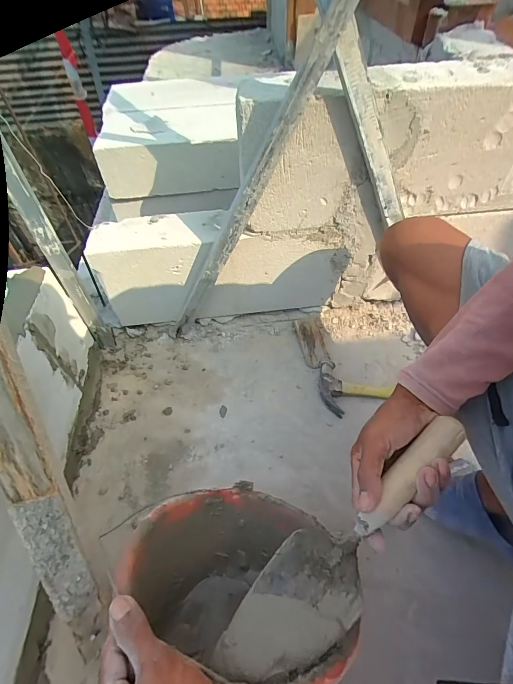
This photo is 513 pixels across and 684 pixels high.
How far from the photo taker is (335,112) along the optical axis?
18.41 inches

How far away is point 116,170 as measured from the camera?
0.668 m

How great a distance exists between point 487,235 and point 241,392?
0.534m

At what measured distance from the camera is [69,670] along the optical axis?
45.2 cm

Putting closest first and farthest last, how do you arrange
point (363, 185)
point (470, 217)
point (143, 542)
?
point (143, 542) → point (363, 185) → point (470, 217)

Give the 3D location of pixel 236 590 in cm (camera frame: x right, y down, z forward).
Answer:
(-2.6, 32.9, 47.2)

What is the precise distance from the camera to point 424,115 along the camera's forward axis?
481 millimetres

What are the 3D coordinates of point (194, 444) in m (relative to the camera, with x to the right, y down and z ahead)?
(-0.111, 0.183, 0.638)

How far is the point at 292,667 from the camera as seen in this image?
0.299m

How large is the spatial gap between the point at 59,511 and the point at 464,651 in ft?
1.744

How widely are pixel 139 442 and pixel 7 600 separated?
0.265 metres

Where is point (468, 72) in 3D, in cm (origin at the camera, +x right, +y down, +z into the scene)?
(28.3, -35.9, 47.7)

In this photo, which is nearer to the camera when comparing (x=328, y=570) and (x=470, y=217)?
(x=328, y=570)

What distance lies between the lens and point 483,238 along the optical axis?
64.7cm

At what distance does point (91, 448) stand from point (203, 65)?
217.3 centimetres

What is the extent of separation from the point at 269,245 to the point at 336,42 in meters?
0.296

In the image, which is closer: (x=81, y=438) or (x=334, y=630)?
(x=334, y=630)

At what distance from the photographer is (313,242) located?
63.1 centimetres

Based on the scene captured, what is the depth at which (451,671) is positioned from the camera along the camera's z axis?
45.0 cm

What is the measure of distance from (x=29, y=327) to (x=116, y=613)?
394 mm

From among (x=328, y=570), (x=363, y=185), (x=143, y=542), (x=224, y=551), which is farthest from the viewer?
(x=363, y=185)

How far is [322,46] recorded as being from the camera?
0.378m

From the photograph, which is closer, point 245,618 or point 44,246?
point 245,618
